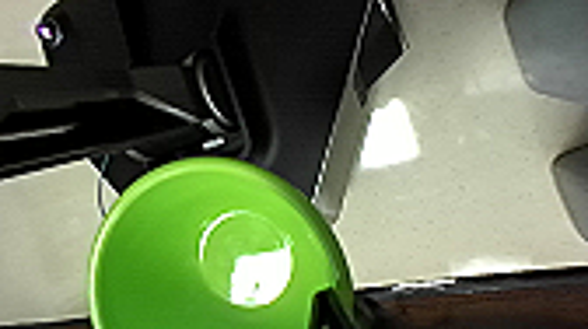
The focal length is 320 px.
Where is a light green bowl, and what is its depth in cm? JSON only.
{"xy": [222, 250], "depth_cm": 19.6}
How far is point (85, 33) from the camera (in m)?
0.59
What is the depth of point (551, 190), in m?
0.66
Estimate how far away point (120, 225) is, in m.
0.17
